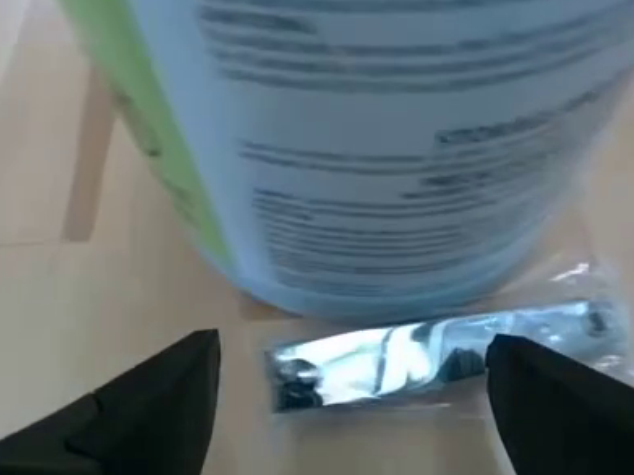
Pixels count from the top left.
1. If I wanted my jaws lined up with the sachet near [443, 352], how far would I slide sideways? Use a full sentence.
With respect to the gripper tips, the lateral displacement of the sachet near [443, 352] is 2.2 centimeters right.
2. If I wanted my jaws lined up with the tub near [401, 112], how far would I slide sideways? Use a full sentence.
With respect to the gripper tips, the lateral displacement of the tub near [401, 112] is 0.2 centimeters right.
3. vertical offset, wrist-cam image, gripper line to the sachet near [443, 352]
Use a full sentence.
The up/down offset of the sachet near [443, 352] from the tool axis, in the end effector's frame, is 0.6 centimeters down.
